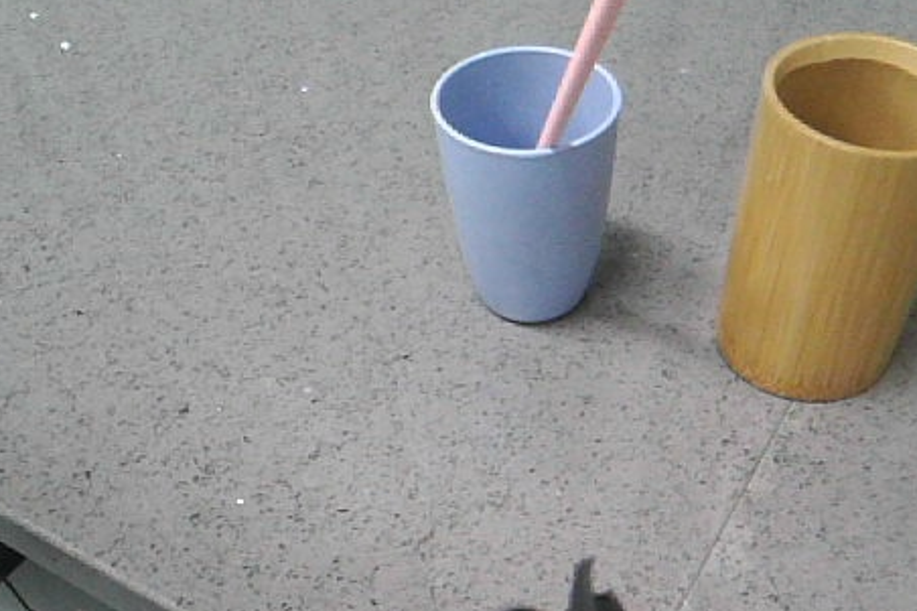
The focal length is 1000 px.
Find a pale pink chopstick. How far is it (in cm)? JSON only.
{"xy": [613, 3], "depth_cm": 30.8}
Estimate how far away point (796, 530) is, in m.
0.399
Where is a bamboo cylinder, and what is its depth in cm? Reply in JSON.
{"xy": [869, 124], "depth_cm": 41.7}
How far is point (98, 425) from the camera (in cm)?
43.7
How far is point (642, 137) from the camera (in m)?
0.578
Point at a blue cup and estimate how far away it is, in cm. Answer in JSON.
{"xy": [526, 201], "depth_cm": 40.6}
